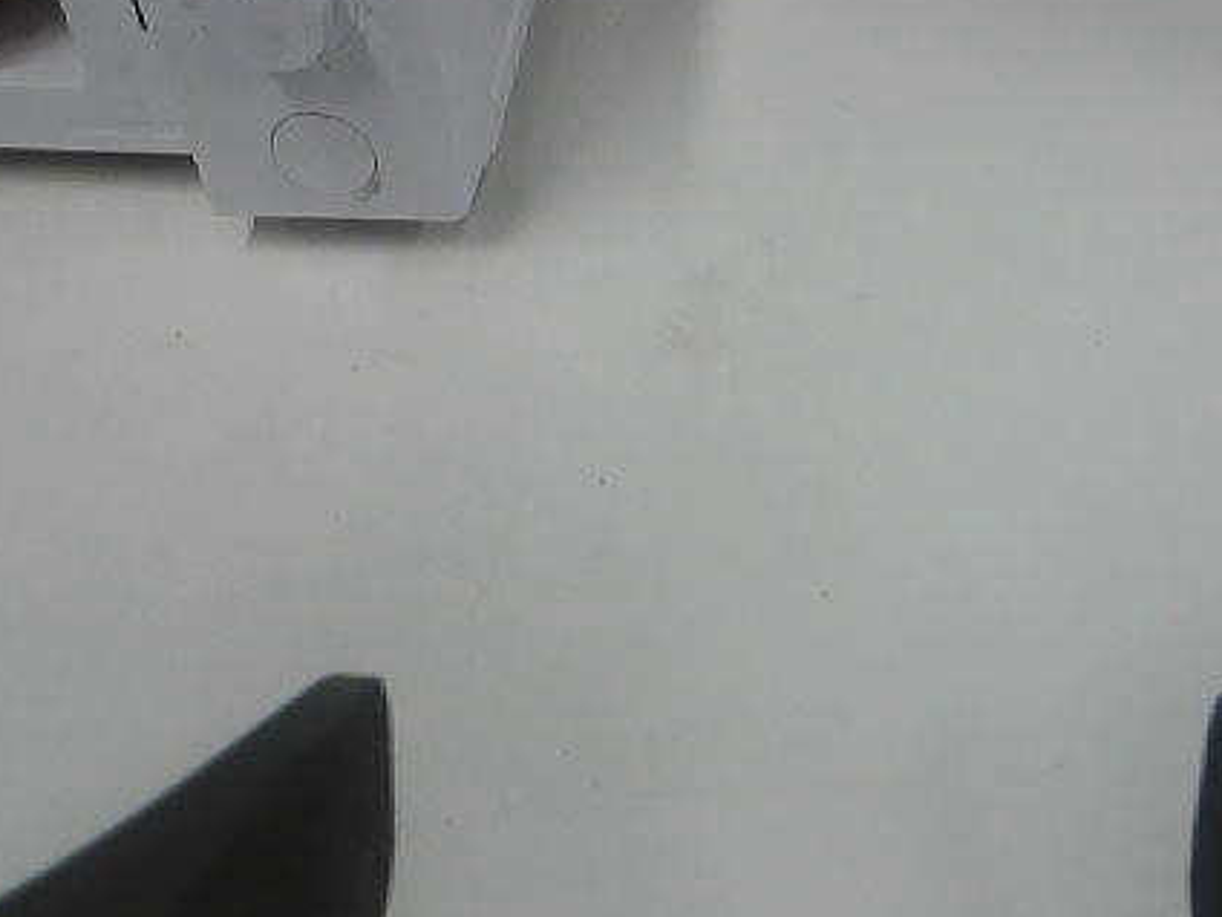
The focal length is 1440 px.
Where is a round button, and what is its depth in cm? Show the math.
Pixel: (324, 157)
Endpoints: (275, 157), (376, 157)
Span in pixels = 376 - 275 = 101 px
Real span ≈ 3.5 cm
Distance = focal length · real span / span in pixels = 1440 · 3.5 / 101 = 49.9 cm
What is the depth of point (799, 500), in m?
0.456
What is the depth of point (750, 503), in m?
0.454
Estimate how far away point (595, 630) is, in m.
0.420
